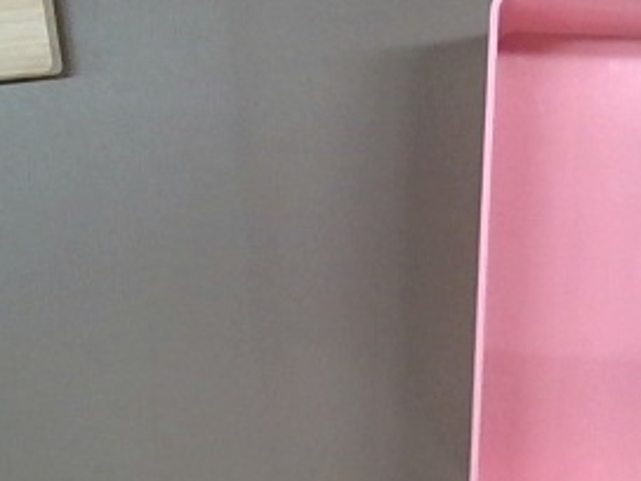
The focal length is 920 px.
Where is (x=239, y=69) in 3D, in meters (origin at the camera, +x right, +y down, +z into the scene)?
(-0.048, -0.102, 0.579)

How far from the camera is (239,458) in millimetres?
602

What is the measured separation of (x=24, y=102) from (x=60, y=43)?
1.68 inches

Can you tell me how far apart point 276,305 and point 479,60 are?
19.8cm

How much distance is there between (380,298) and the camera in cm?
58.2

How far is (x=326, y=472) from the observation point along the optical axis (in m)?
0.597

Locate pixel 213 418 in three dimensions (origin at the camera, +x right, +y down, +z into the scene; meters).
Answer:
(-0.070, 0.118, 0.602)

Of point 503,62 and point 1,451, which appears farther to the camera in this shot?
point 1,451

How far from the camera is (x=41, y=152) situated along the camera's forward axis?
597 mm

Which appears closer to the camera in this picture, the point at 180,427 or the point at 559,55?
the point at 559,55

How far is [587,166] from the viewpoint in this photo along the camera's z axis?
56.0 cm

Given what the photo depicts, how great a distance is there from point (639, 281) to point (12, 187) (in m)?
0.399

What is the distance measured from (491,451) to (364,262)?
0.149 meters

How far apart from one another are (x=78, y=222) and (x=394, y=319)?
209 millimetres

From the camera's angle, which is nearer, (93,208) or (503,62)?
(503,62)

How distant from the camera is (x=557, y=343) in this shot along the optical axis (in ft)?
1.876

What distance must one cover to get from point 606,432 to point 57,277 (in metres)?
0.369

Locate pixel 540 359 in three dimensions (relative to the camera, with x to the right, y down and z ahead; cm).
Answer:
(14.2, 7.7, 57.4)

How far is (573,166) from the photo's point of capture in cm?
56.1

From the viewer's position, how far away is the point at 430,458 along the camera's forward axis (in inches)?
23.16

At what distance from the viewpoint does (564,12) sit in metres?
0.504
